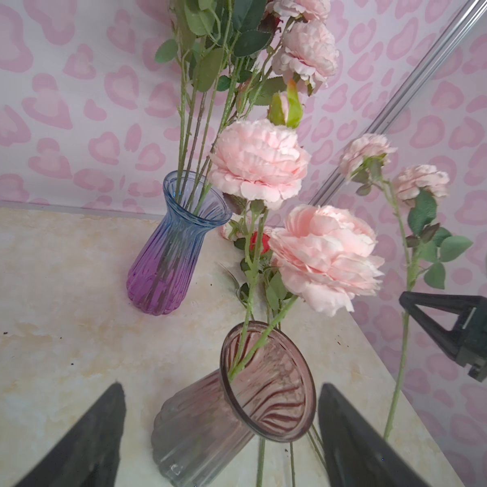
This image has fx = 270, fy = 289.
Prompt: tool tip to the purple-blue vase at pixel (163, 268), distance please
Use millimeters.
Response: My estimate: 340 millimeters.

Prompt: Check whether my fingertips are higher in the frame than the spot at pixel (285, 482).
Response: Yes.

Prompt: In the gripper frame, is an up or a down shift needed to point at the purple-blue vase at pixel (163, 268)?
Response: You'd move down.

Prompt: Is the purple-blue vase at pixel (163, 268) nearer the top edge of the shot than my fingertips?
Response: Yes.

